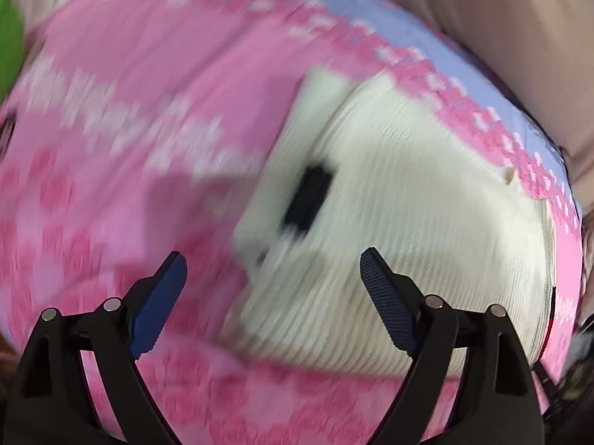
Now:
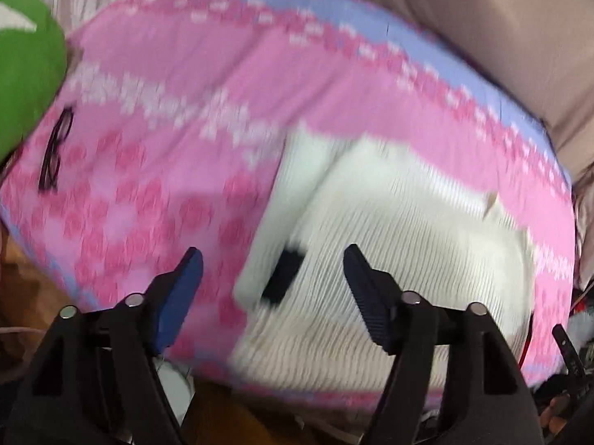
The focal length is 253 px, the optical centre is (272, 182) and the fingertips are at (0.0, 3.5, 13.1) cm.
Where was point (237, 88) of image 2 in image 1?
[208, 95]
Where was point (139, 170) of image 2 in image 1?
[67, 211]
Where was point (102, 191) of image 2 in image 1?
[28, 234]
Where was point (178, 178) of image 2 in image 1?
[112, 228]
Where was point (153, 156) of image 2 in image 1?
[83, 193]
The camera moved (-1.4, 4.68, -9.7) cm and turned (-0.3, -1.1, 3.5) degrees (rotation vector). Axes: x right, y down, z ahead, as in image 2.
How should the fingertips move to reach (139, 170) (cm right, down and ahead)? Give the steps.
Match in image 1: (67, 211)
Lens distortion: too large to triangulate
Estimated depth: about 25.4 cm
Right of the camera: about -14.8 cm
Down from the camera: about -1.4 cm
From the fingertips = (right, down, depth) - fingertips = (-14.8, -1.4, 25.4) - (0.0, 3.5, 13.1) = (-14.8, -4.9, 12.3) cm
Would closing now pinch that exact spot? no
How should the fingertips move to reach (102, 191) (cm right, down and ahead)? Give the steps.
Match in image 1: (28, 234)
Lens distortion: too large to triangulate
Estimated depth: about 23.9 cm
Right of the camera: about -19.2 cm
Down from the camera: about 1.0 cm
From the fingertips = (right, down, depth) - fingertips = (-19.2, 1.0, 23.9) - (0.0, 3.5, 13.1) = (-19.2, -2.5, 10.8) cm
Would closing now pinch that exact spot? no
